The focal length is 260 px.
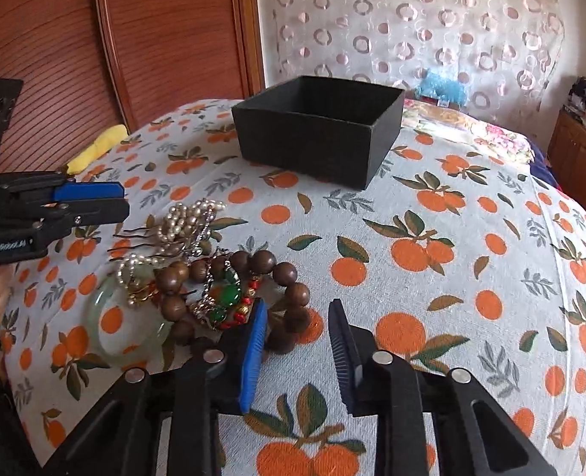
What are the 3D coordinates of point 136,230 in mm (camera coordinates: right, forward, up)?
(-133, 195, 7)

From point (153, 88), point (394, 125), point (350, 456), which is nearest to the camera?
point (350, 456)

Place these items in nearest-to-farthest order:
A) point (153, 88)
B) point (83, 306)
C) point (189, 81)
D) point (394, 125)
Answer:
point (83, 306)
point (394, 125)
point (153, 88)
point (189, 81)

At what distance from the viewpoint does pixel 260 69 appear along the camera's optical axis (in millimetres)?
1967

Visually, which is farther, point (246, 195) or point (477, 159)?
point (477, 159)

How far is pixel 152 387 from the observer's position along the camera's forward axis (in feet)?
0.200

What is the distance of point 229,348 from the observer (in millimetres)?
81

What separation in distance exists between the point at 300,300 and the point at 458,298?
0.095 meters

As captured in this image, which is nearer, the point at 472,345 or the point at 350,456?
the point at 350,456

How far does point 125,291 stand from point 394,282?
17.6 cm

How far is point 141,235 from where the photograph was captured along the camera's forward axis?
0.190 metres

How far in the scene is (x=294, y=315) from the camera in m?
0.125

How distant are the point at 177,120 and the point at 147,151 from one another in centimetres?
10.3

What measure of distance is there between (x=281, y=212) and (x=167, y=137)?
24.8 cm

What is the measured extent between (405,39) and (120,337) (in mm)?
2122

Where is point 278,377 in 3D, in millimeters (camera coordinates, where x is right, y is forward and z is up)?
(-7, 114, -67)

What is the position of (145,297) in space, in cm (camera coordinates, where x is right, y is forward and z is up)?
(-9.5, 14.6, -3.8)

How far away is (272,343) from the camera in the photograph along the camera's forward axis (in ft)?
0.391

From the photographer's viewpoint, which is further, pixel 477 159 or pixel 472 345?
pixel 477 159

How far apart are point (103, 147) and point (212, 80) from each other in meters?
0.716

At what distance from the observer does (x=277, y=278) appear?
13.9 cm

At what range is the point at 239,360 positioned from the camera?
7.5 centimetres

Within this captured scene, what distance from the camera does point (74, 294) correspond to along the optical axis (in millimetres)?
152
